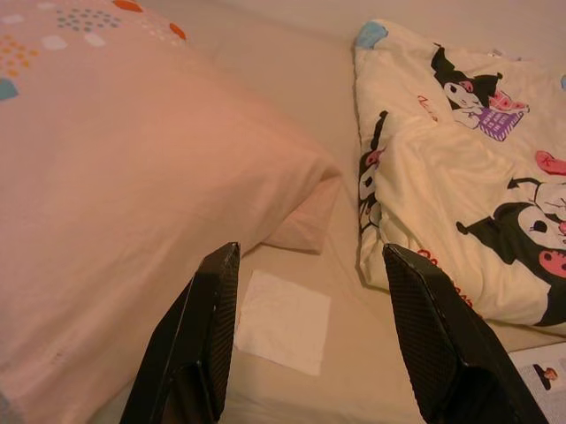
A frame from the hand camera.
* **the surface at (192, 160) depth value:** 13.4 inches
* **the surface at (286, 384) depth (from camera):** 15.1 inches
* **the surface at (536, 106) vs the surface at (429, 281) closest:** the surface at (429, 281)
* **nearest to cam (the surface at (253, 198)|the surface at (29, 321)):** the surface at (29, 321)
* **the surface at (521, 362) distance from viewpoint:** 18.4 inches
